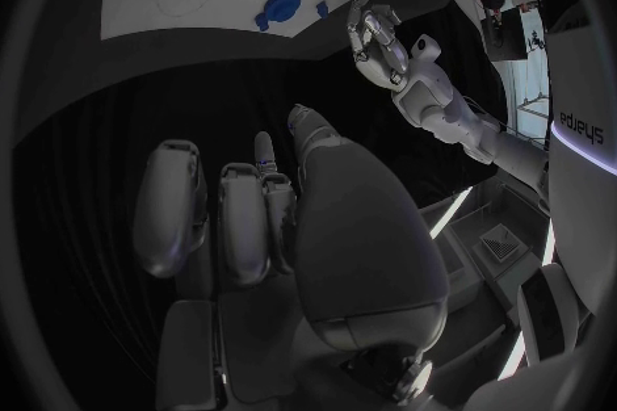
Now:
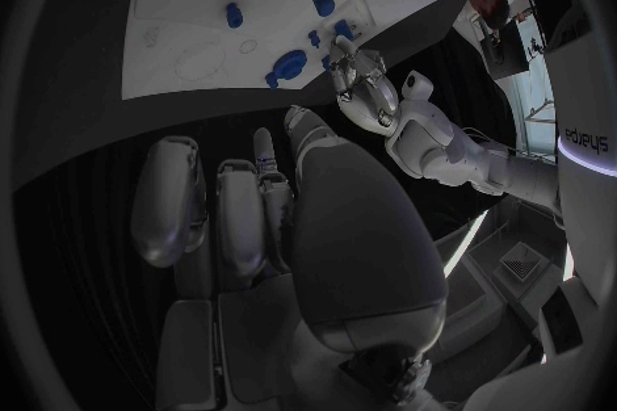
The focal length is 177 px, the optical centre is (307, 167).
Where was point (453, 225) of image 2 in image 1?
[437, 195]
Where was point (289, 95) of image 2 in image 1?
[281, 43]
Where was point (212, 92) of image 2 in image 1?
[197, 32]
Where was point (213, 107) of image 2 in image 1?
[198, 49]
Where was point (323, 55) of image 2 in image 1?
[319, 0]
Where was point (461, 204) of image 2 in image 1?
[448, 175]
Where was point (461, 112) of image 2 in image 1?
[455, 85]
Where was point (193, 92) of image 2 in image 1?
[177, 31]
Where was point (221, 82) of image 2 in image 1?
[207, 19]
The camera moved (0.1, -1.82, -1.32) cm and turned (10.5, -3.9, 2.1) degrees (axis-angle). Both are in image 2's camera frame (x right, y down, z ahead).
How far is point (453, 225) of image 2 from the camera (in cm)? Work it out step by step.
In image 1: (437, 195)
Lens distortion: too large to triangulate
Depth by eye ≈ 102.7 cm
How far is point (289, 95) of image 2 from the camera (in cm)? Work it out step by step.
In image 1: (281, 43)
Lens distortion: too large to triangulate
Depth by eye ≈ 46.9 cm
